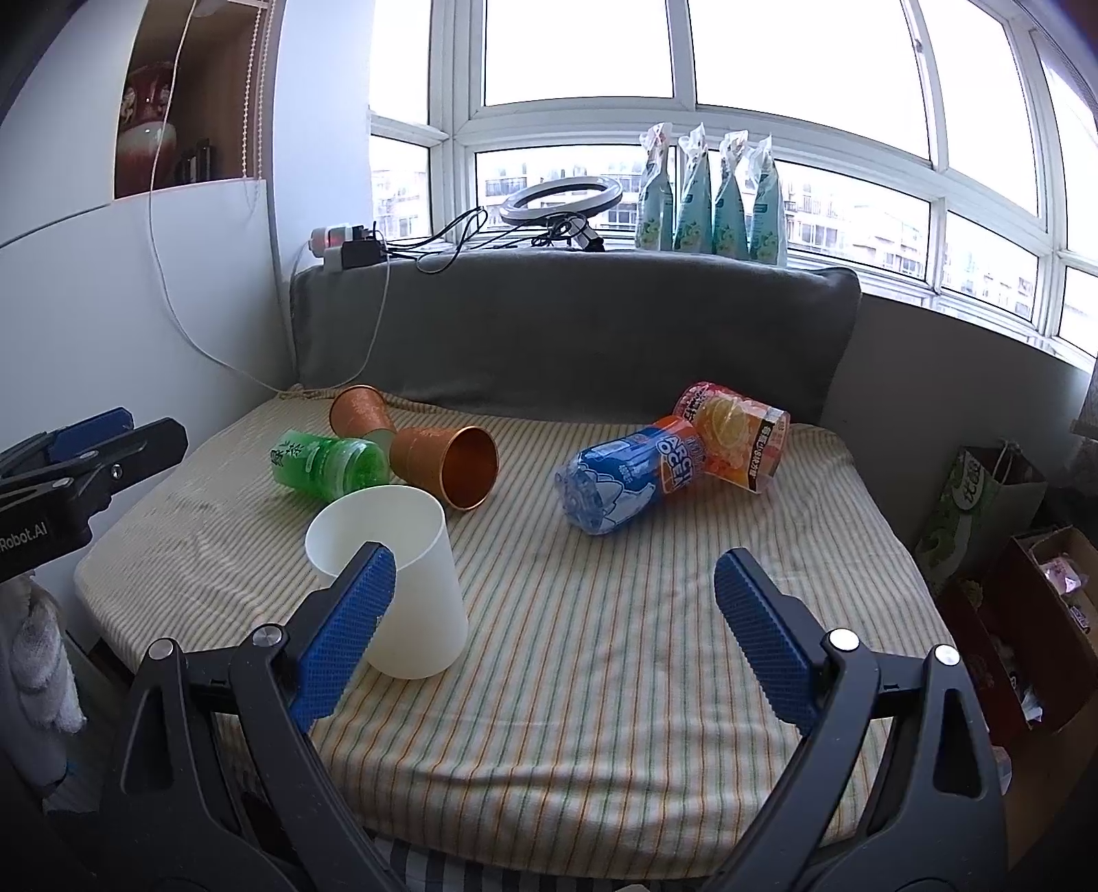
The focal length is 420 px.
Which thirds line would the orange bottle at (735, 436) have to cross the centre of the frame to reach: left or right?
Left
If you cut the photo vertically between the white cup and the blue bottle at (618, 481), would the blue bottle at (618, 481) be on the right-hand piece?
Yes
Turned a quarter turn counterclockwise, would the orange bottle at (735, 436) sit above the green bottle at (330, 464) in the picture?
Yes
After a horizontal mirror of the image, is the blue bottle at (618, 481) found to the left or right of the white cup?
Left
